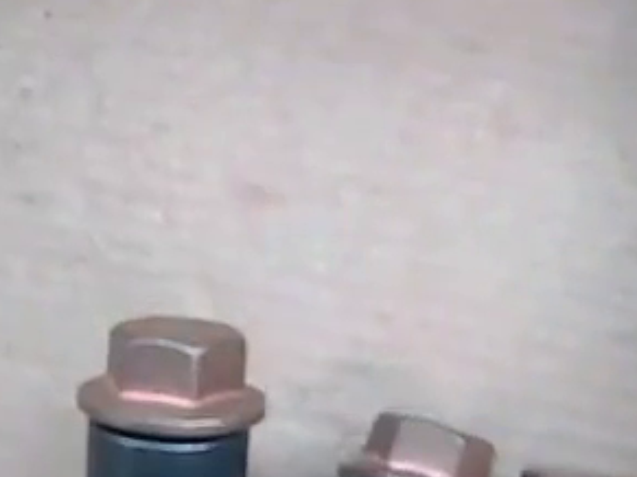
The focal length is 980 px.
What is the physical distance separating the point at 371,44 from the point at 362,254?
3.5 centimetres

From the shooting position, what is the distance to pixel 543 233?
0.499ft

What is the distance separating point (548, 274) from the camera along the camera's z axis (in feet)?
0.49

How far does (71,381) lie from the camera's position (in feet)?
0.50

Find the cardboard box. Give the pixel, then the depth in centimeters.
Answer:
(222,79), 16.4 centimeters

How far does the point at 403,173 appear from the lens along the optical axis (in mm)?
157

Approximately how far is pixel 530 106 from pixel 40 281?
0.269 ft

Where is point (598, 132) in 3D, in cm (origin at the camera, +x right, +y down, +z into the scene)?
(4.3, -1.6, 15.6)

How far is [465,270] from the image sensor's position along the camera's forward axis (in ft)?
0.50

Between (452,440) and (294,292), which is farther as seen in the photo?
(294,292)

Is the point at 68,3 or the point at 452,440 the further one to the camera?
the point at 68,3

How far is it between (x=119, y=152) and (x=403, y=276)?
5.1cm

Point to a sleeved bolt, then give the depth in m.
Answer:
(171, 388), 0.107 m

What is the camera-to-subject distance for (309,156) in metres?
0.16

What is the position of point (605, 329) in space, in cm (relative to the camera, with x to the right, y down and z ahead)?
(4.2, 1.4, 14.7)

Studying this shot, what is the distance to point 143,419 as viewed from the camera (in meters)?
0.10

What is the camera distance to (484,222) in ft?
0.50

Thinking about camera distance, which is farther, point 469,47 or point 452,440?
point 469,47
